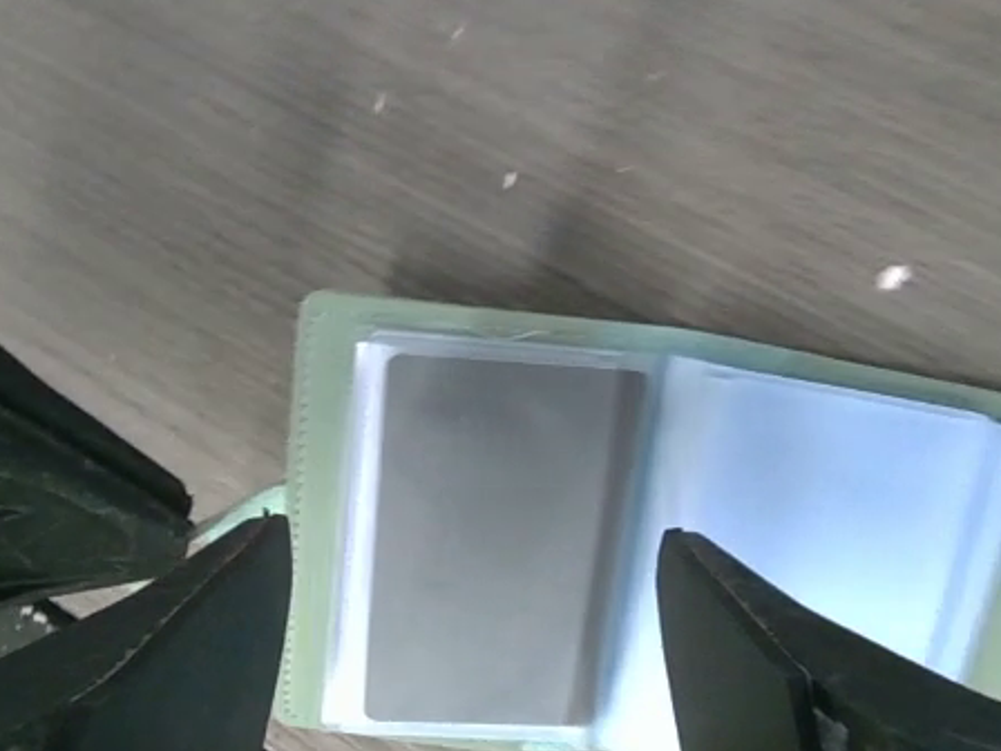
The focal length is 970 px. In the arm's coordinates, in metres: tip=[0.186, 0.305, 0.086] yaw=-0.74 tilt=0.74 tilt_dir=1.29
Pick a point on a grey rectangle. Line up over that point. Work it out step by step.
Grey rectangle: pixel (508, 434)
Where the gripper would land: (568, 463)
Offset right in the image ≈ -0.011 m
Offset up in the image ≈ 0.006 m
Image right, in the arm's axes = (cos(yaw), sin(yaw)) = (cos(-0.74), sin(-0.74)) = (0.738, -0.674)
Image up, in the arm's axes = (-sin(yaw), cos(yaw)) = (0.674, 0.738)
Move = offset right * image right + offset up * image up = -0.011 * (0.738, -0.674) + 0.006 * (0.674, 0.738) = (-0.004, 0.012) m
New position = tip + move = (0.186, 0.305) + (-0.004, 0.012) = (0.182, 0.317) m
Distance to move = sqrt((-0.004)^2 + 0.012^2) = 0.013 m
Lined up before the move (within 0.02 m)? 0.013 < 0.02, so yes
